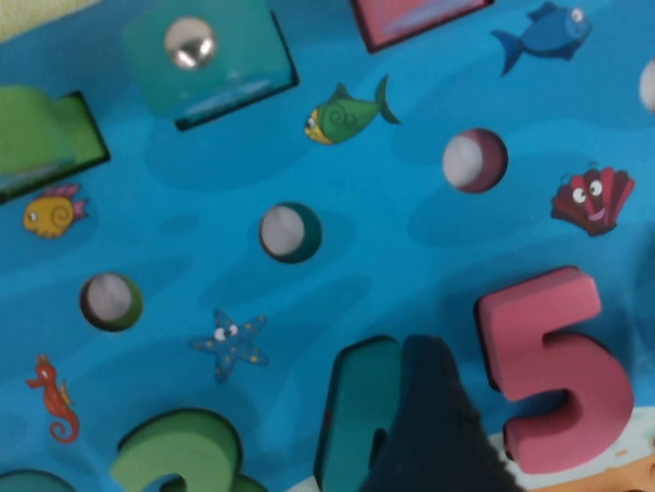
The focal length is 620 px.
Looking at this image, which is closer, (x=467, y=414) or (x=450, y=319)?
(x=467, y=414)

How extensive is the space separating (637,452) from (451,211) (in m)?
0.07

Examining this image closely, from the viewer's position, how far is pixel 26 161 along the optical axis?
0.321 ft

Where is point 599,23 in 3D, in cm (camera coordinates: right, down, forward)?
(5.1, -4.3, 11.9)

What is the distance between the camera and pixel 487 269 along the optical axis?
0.13 meters

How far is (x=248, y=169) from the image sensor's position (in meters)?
0.12

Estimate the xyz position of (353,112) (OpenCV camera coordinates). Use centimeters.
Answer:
(0.5, -2.7, 12.2)

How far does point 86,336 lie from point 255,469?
0.05 m

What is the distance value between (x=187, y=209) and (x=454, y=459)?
7.7 centimetres

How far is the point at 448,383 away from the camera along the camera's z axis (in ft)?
0.30

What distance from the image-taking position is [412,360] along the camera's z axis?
0.10 meters

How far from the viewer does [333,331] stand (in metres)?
0.13

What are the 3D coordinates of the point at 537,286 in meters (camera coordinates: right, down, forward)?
(0.041, 0.007, 0.124)

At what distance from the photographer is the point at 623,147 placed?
123 mm

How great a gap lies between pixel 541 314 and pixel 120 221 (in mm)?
86

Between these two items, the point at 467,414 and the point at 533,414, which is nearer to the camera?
the point at 467,414

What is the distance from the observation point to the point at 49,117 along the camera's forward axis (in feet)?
0.34

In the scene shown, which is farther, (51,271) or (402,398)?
(51,271)

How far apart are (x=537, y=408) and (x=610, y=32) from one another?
0.08m

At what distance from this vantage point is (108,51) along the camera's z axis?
0.399ft
